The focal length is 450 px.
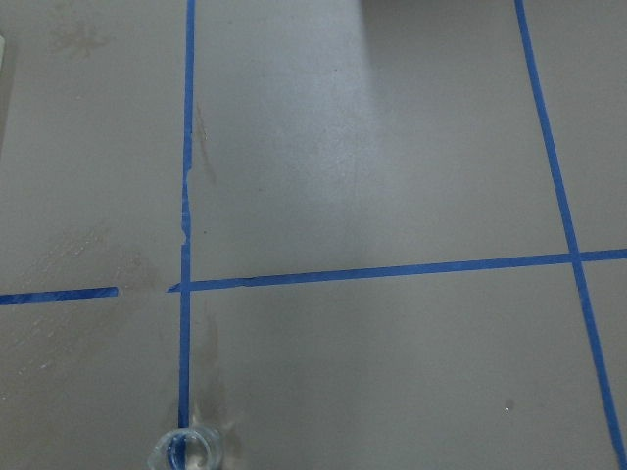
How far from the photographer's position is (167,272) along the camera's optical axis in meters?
0.474

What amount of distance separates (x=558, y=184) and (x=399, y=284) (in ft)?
0.670

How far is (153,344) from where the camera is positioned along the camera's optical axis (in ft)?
1.491

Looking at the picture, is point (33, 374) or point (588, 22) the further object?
point (588, 22)

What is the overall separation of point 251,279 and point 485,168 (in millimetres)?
278

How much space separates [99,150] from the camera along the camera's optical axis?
0.514 meters

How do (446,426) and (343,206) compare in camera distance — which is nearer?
(446,426)

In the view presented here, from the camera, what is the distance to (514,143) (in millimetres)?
497

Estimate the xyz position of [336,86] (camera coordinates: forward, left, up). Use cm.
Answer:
(52.4, -2.5, 17.0)

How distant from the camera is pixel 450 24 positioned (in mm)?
540

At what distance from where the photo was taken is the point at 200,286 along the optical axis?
1.536 ft

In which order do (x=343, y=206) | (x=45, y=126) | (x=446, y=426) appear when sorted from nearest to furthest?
(x=446, y=426) → (x=343, y=206) → (x=45, y=126)

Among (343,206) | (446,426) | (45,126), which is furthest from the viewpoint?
(45,126)

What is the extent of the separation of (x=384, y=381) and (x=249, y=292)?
0.525 feet

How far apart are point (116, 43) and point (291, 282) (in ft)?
1.204

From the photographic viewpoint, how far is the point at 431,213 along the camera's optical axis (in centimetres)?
48.0

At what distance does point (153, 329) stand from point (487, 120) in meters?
0.423

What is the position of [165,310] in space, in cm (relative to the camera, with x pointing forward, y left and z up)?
(46.3, 15.3, -7.9)

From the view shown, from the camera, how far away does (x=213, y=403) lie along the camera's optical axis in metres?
0.437

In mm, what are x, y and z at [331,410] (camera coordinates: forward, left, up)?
(432, -16, -169)

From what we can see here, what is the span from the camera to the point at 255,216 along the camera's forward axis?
486 millimetres

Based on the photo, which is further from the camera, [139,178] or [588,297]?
[139,178]

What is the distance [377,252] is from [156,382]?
256 mm
